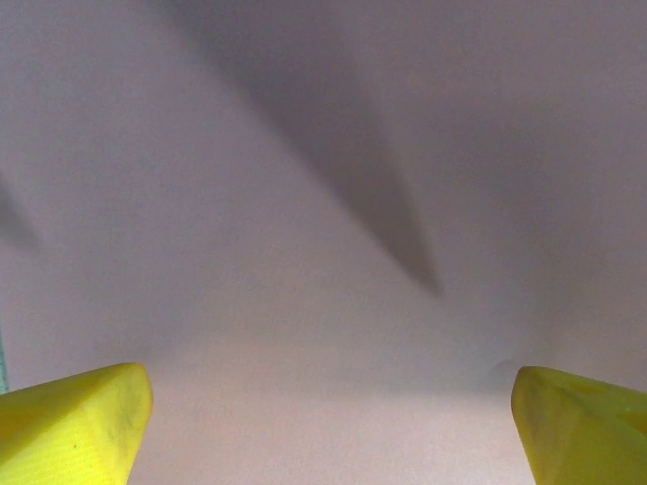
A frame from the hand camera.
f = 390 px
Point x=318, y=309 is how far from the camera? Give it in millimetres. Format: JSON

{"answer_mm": 100}

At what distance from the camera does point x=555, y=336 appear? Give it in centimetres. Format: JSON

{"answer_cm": 9.8}

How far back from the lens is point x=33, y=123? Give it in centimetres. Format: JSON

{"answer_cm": 9.5}

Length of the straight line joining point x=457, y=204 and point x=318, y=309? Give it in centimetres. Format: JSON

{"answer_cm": 4.3}

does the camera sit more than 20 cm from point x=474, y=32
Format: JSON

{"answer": false}

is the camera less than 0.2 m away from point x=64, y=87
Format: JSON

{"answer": true}

